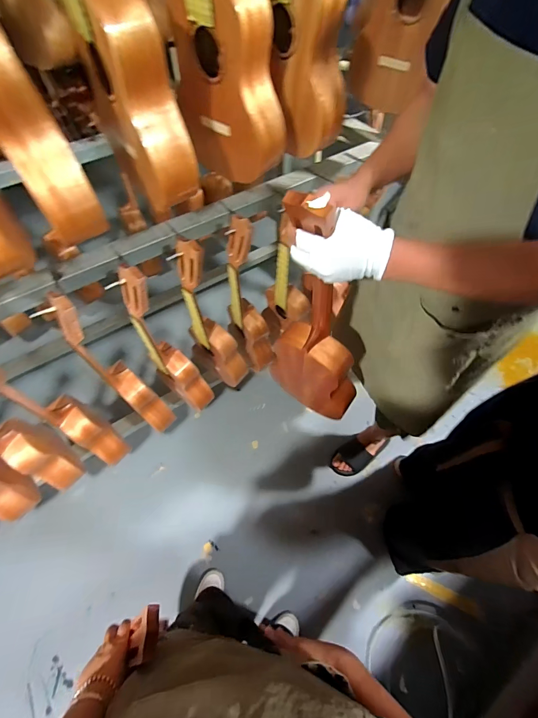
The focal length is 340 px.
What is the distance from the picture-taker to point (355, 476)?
49.62 inches

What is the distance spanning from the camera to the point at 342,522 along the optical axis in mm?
1175

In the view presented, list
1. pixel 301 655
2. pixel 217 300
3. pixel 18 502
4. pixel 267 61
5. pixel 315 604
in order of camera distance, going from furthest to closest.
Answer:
1. pixel 217 300
2. pixel 315 604
3. pixel 18 502
4. pixel 267 61
5. pixel 301 655

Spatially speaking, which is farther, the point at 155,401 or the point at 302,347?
the point at 155,401

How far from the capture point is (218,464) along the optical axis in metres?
1.333

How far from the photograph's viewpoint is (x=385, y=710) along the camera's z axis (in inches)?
15.05

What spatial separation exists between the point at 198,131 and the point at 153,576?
1.306m

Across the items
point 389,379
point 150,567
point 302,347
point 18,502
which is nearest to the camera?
point 302,347

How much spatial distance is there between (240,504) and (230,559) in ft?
0.585

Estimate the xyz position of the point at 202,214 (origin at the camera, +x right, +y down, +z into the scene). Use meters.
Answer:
(-0.166, -0.363, 0.841)

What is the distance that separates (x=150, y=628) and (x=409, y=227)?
0.743m

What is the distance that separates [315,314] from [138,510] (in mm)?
1050

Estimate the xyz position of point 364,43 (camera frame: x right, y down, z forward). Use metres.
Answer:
(0.206, -0.679, 0.722)

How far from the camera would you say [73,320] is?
25.98 inches

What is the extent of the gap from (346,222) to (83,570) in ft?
4.647

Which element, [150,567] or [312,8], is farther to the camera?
[150,567]

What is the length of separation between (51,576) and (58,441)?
71.6cm

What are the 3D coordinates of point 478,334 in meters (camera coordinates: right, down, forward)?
(0.368, -0.043, 0.588)

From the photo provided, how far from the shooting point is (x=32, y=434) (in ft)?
2.924

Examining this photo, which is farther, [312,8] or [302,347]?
[302,347]

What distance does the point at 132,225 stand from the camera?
137.2 cm

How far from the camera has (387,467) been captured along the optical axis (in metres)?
1.267

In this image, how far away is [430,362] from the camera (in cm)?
65.8
